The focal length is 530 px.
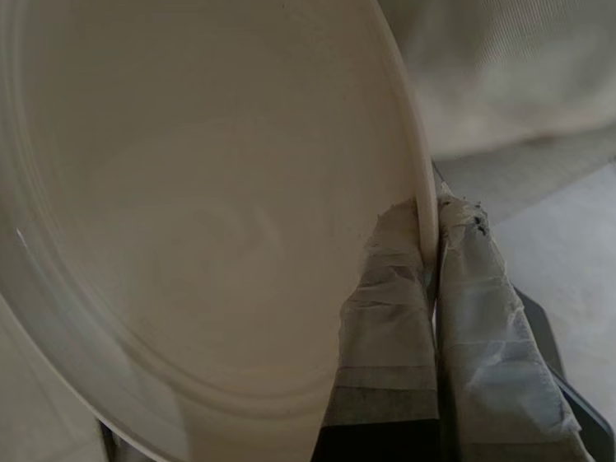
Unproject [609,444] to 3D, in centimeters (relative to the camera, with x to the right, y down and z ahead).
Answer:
(25.6, 18.2, 41.8)

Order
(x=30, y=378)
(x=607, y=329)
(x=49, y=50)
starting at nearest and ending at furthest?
(x=49, y=50) → (x=607, y=329) → (x=30, y=378)

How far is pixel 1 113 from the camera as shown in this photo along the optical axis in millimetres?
205

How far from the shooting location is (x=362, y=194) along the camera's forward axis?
0.518 ft

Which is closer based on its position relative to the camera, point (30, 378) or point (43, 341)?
point (43, 341)

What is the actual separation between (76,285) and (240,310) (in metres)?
0.068

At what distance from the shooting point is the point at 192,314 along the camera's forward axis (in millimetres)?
210

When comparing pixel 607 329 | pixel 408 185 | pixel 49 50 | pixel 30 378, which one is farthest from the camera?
pixel 30 378

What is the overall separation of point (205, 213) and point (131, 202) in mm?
31

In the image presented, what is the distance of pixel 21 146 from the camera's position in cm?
21.0

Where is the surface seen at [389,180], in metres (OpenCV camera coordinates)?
(0.023, -0.014, 0.149)

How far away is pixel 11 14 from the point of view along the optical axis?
0.621 feet

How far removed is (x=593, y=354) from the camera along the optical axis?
62.2 cm

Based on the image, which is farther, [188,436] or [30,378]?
[30,378]

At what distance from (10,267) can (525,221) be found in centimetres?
55.6

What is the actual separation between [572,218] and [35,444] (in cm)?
116.7

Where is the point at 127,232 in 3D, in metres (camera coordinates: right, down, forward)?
(-0.067, 0.001, 0.213)

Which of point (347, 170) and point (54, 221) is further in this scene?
point (54, 221)

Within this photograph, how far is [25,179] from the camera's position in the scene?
0.703 ft

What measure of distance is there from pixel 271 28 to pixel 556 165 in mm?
526

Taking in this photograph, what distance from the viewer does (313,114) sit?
0.160 m

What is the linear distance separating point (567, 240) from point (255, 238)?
529 millimetres

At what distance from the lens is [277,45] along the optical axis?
0.518 ft
